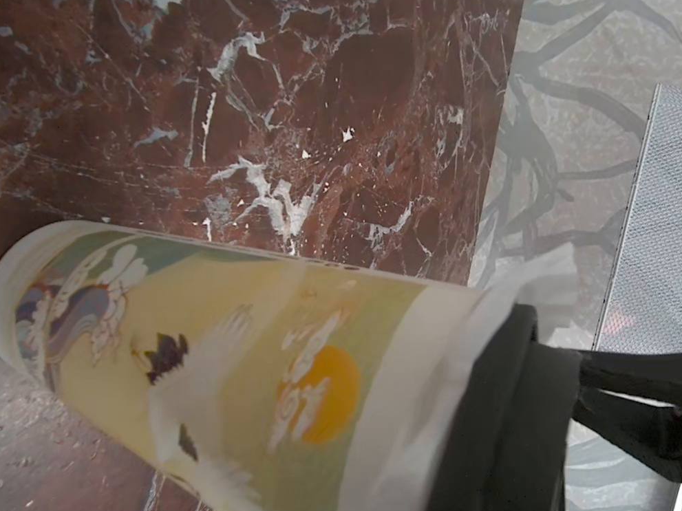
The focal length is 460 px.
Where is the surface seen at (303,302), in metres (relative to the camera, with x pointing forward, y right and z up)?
(0.111, -0.008, -0.011)

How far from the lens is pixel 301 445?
0.301ft

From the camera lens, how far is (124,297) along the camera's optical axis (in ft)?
0.468

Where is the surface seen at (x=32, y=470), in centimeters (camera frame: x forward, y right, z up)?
(20.1, -12.3, -8.2)

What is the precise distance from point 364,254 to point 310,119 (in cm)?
13.1

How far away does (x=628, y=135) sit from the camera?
0.654 metres

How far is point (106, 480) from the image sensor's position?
0.754 feet

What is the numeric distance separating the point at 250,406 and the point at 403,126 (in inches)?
13.91

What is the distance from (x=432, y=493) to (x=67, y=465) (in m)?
0.196

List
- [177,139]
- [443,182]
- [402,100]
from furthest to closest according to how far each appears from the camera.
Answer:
[443,182], [402,100], [177,139]

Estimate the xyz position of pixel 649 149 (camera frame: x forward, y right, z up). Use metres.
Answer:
(0.555, 0.396, 0.128)

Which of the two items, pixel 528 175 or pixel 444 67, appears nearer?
pixel 444 67

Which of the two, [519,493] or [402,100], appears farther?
[402,100]

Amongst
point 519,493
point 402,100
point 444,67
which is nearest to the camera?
point 519,493

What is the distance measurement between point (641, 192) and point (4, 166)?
2.090 ft

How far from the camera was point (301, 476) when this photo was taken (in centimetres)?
9.1

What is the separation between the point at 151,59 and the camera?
21.2 cm

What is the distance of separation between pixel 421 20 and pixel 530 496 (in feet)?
1.331

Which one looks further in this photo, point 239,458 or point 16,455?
point 16,455

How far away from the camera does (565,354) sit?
89 mm

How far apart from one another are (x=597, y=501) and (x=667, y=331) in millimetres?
291

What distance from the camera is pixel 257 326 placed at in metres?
0.112

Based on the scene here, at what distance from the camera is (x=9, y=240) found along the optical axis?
0.592 feet
